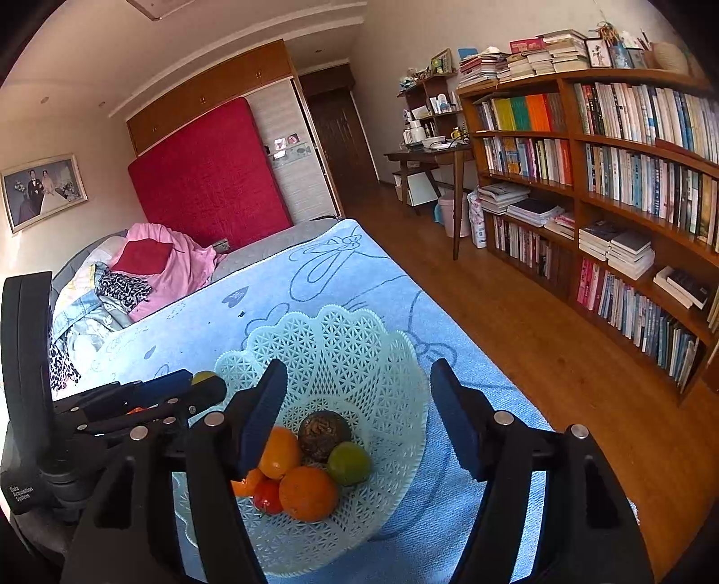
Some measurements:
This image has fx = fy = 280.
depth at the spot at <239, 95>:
99 inches
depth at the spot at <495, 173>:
54 inches
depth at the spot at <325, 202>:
133 inches
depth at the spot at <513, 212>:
53 inches
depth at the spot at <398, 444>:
6 inches
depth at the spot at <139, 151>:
99 inches
